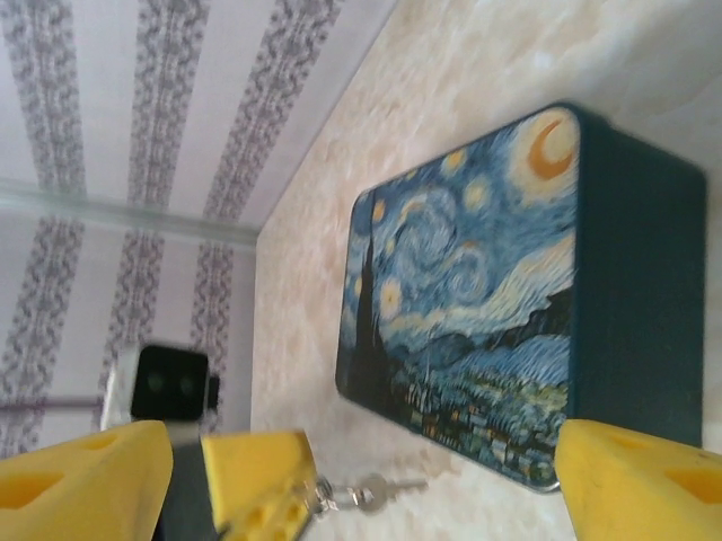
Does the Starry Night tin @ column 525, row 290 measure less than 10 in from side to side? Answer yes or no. Yes
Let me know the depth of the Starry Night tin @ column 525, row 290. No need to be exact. It's 0.15 m away.
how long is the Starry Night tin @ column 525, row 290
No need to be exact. Roughly 0.18 m.
